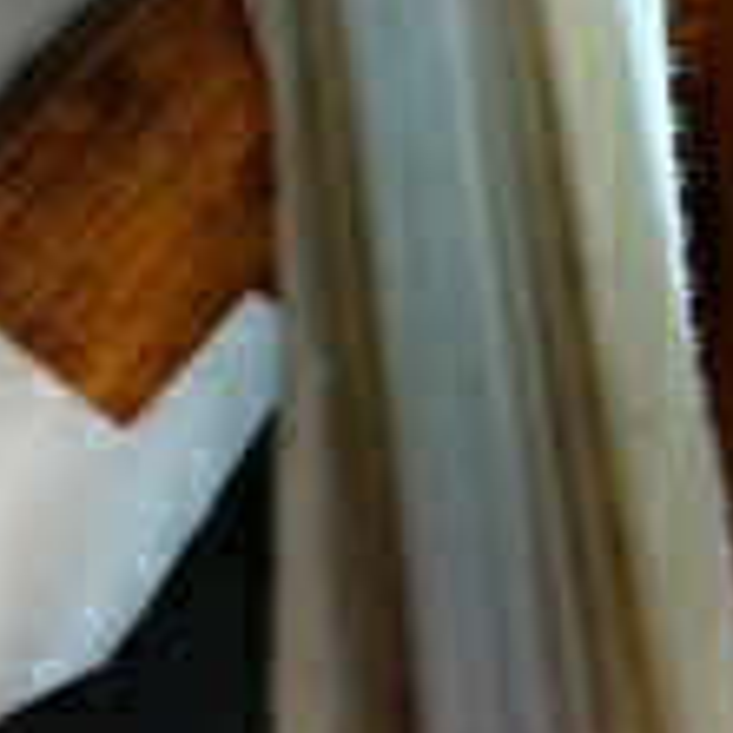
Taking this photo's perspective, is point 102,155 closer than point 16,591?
Yes

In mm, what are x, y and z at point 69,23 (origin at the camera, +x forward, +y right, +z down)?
(243, -69, -80)

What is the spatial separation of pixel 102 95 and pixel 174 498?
10.20 inches

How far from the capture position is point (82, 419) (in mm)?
360

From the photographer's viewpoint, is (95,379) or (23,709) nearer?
(95,379)

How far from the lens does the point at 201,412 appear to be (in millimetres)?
441

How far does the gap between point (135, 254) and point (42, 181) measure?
0.171ft

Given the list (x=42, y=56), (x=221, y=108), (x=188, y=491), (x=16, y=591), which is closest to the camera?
(x=42, y=56)

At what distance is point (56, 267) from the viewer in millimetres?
280

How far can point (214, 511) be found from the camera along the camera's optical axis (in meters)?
0.525

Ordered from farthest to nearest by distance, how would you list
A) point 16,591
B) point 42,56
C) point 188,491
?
point 188,491 > point 16,591 > point 42,56

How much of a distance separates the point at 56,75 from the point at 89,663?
0.365 m

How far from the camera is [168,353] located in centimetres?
35.9

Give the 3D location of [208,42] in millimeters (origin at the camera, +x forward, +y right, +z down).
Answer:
(271, -41, -85)

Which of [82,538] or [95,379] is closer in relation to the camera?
[95,379]

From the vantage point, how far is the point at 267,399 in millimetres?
493

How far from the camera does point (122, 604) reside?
0.508 m

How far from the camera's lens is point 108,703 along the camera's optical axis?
53.8cm

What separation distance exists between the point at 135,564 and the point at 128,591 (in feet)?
0.075

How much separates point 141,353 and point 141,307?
24 mm

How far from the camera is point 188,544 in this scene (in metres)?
0.526

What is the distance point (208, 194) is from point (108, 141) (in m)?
0.054

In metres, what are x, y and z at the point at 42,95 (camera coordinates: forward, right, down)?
(0.242, -0.075, -0.063)
